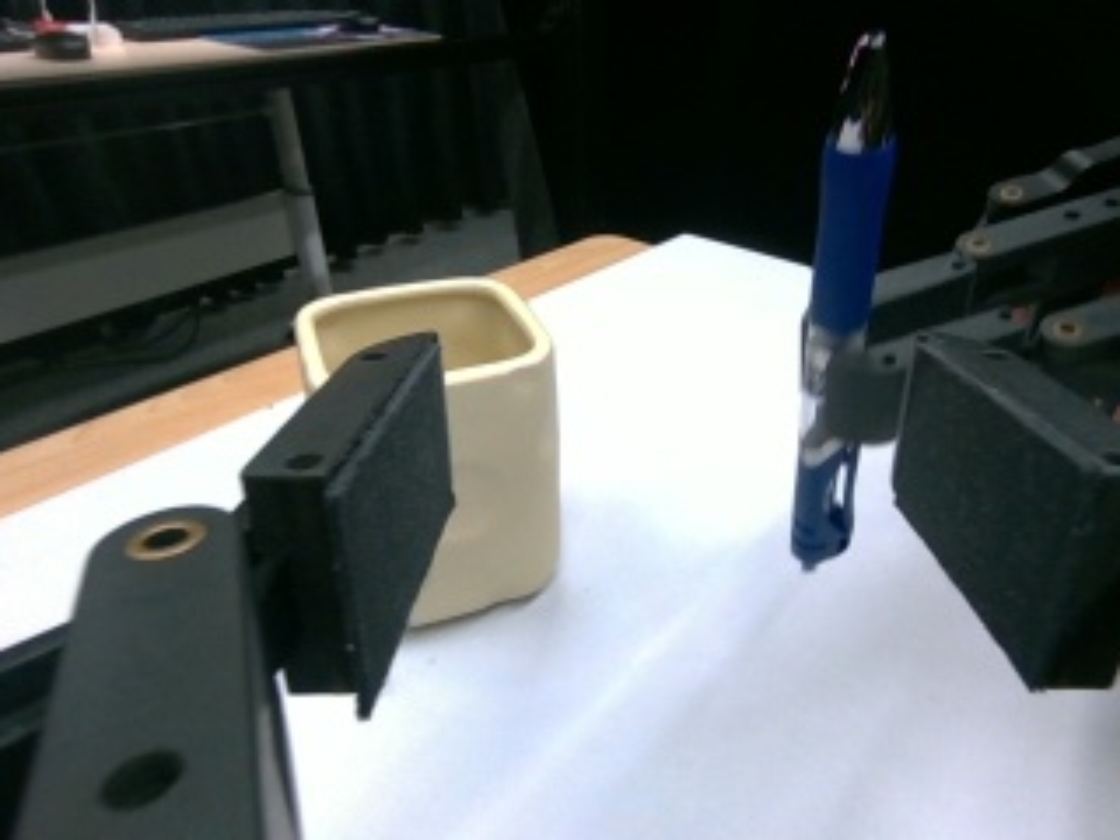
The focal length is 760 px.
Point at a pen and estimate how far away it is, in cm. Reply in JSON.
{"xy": [855, 166], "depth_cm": 12.9}
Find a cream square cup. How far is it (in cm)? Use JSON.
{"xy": [495, 554], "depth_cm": 27.9}
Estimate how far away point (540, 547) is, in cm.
28.8
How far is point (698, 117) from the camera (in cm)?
113.8
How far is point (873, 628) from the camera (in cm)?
29.2
